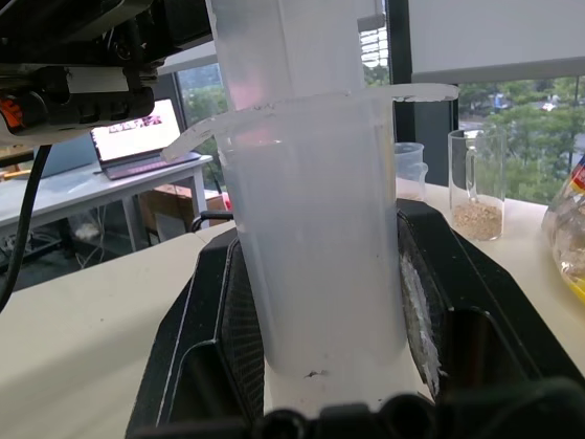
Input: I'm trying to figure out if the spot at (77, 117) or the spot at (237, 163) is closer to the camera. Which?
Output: the spot at (237, 163)
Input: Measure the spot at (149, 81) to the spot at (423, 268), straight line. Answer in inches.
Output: around 4 inches
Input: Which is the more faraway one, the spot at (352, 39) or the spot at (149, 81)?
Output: the spot at (149, 81)
